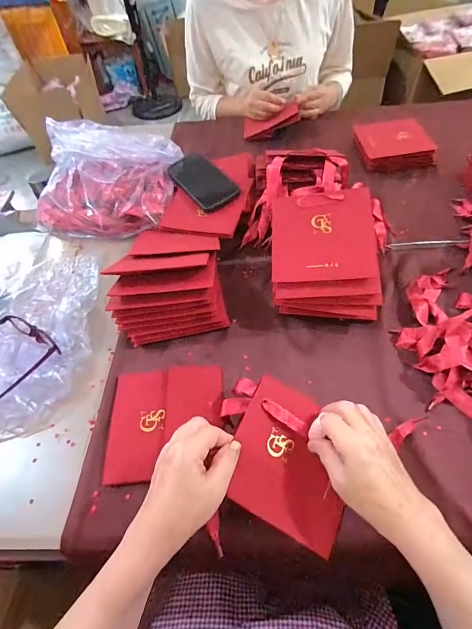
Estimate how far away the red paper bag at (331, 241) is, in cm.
48.9
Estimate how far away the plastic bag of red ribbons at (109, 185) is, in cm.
68.4
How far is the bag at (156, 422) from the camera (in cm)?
43.4
